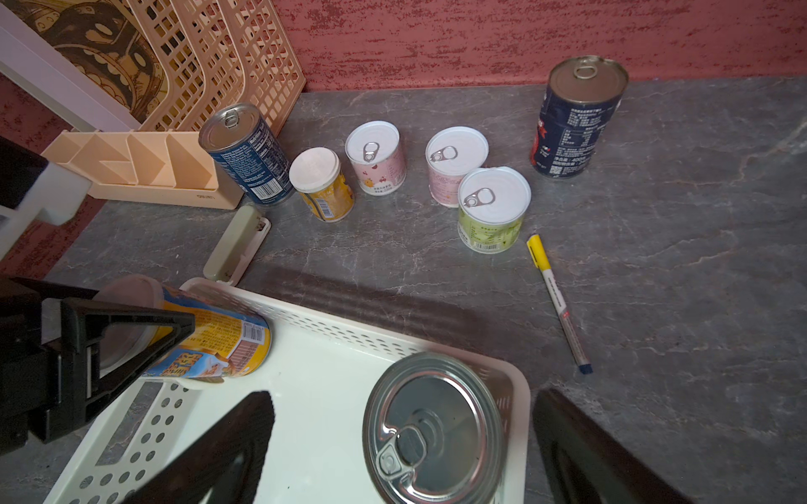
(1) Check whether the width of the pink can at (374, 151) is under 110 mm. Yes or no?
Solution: Yes
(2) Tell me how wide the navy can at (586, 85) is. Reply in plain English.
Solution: The real width of the navy can at (586, 85) is roughly 69 mm.
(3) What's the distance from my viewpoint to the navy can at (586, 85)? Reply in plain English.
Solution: The distance between the lens and the navy can at (586, 85) is 295 mm.
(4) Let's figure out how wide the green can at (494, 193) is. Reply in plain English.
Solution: The estimated width of the green can at (494, 193) is 68 mm.
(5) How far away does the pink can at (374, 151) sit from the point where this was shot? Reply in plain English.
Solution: From the viewpoint of this photo, the pink can at (374, 151) is 376 mm away.
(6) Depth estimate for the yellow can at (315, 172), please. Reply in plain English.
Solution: The camera is separated from the yellow can at (315, 172) by 353 mm.
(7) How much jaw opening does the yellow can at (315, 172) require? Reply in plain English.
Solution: In reality, the yellow can at (315, 172) is 59 mm wide.
